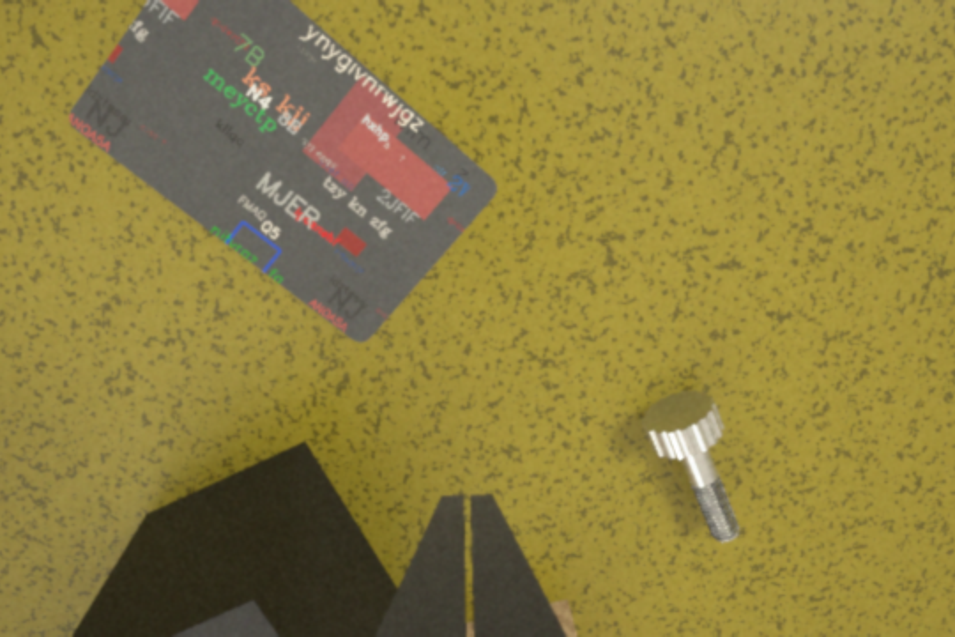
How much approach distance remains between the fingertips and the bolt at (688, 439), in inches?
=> 2.8 inches.
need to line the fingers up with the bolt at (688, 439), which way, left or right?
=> Right.
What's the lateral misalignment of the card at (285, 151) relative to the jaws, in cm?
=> 4.1 centimetres left.
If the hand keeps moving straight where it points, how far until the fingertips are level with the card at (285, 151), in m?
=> 0.087 metres.
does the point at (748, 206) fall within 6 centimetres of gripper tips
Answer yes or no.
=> No.
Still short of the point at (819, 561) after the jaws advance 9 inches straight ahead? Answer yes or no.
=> No.
